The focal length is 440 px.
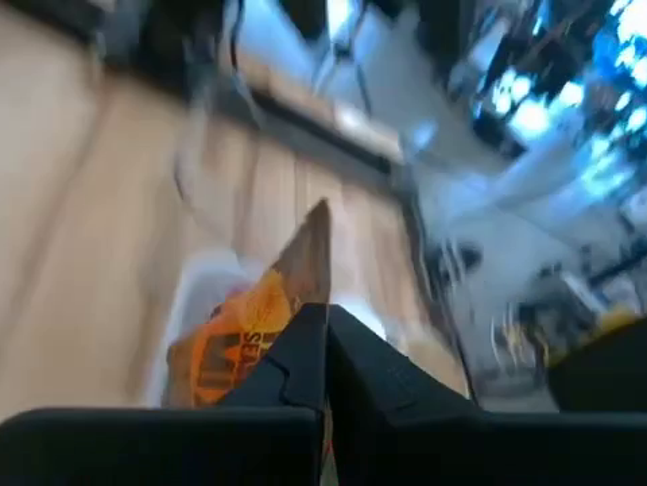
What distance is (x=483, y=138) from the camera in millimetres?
4327

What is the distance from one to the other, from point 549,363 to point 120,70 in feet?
7.95

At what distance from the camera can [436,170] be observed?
3.19m

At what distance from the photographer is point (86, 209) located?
32.0 cm

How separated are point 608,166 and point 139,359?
4.59m

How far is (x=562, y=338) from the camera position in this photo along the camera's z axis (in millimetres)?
2576

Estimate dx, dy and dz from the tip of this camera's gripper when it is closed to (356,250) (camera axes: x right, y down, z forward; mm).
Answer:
(35, -11, 392)

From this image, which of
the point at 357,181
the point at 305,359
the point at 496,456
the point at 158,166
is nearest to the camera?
the point at 496,456

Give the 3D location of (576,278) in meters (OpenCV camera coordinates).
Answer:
(1.680, 0.239, 3.057)

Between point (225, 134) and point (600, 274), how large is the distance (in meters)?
3.39

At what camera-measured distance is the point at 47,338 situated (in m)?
0.25

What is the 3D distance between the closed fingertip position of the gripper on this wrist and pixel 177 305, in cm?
24.0

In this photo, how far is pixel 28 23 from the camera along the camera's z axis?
39.8 centimetres

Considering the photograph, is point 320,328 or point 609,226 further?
point 609,226

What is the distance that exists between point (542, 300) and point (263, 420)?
302.0 centimetres

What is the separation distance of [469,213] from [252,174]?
2813mm

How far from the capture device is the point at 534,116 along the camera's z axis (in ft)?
13.87

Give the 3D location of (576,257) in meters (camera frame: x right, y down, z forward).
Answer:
(2.093, 0.119, 3.811)

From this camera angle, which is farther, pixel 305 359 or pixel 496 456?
pixel 305 359

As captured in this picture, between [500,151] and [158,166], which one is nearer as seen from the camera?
[158,166]

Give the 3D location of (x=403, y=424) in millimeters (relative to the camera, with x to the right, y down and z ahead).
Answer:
(10, 22, 55)

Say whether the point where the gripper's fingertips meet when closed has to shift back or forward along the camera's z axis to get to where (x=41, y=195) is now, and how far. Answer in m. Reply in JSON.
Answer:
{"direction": "forward", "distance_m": 0.194}

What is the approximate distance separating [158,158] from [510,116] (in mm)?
4488

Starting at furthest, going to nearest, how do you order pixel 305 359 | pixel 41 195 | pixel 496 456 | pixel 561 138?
pixel 561 138 → pixel 41 195 → pixel 305 359 → pixel 496 456

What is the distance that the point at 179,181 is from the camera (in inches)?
15.62

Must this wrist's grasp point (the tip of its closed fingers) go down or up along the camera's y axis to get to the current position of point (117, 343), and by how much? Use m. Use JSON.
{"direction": "down", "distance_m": 0.047}

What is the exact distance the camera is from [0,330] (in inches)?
9.39
